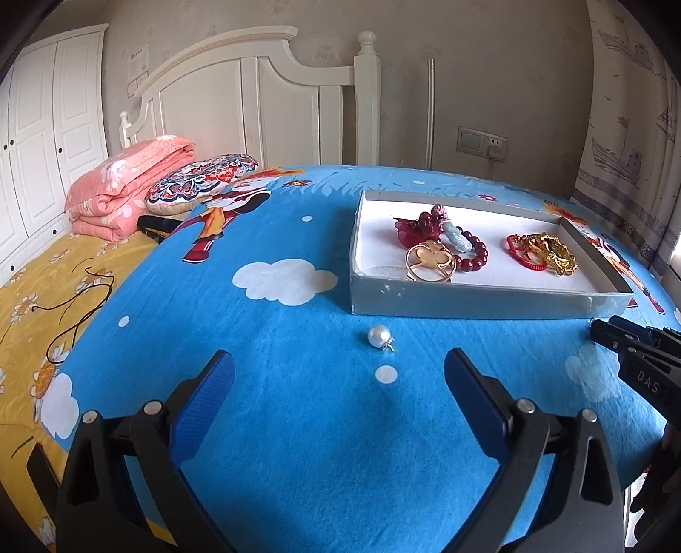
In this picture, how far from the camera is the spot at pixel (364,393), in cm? 13.1 cm.
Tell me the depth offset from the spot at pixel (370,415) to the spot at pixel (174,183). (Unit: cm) 45.8 cm.
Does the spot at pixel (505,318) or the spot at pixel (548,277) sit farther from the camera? The spot at pixel (548,277).
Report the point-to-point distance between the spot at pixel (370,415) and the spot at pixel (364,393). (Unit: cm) 1.3 cm.
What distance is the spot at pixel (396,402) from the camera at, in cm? 12.6 cm.
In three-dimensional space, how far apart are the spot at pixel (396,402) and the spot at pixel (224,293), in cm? 15.3 cm.
